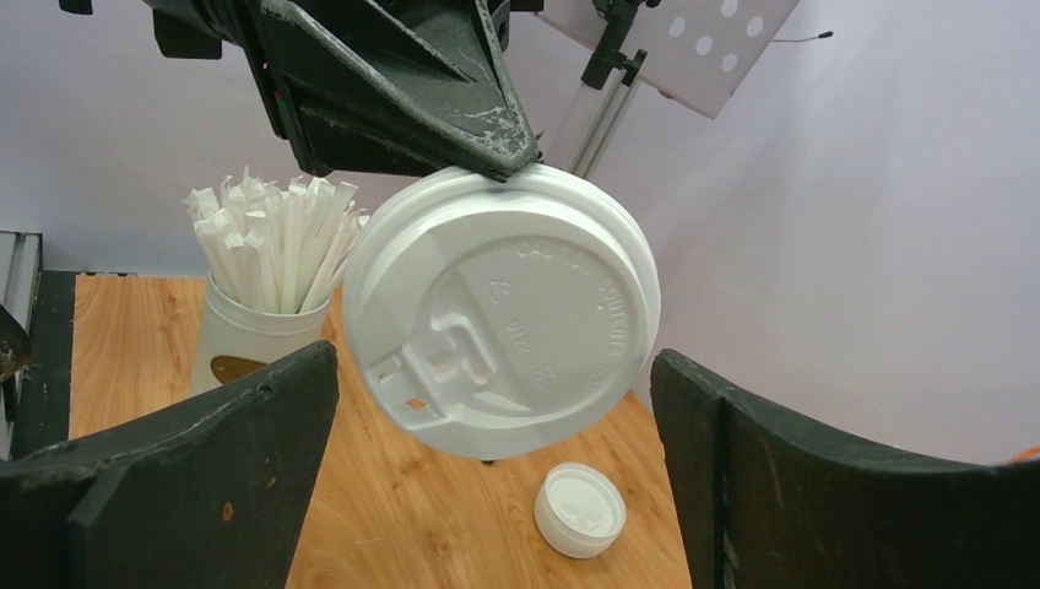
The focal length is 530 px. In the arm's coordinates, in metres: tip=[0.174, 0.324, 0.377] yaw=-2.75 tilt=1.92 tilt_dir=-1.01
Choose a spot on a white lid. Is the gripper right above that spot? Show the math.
White lid: at (503, 291)
Spot straight below the gripper: (493, 355)
Offset right in the picture: about -0.006 m
Offset up in the picture: about -0.007 m (as if seen from straight overhead; perspective puts the point's pixel above the landing spot)
Picture right, in the arm's axes = (cos(yaw), sin(yaw)) = (cos(-2.75), sin(-2.75)) = (-0.924, -0.382)
Picture up, in the arm's axes = (-sin(yaw), cos(yaw)) = (0.382, -0.924)
Move = offset right * picture right + offset up * picture up = -0.006 * (-0.924, -0.382) + (-0.007) * (0.382, -0.924) = (0.003, 0.009) m
New position = tip + move = (0.174, 0.324) + (0.003, 0.009) = (0.177, 0.333) m
Length of the move = sqrt(0.003^2 + 0.009^2) = 0.009 m
Lined up (within 0.02 m)? 0.009 < 0.02, so yes
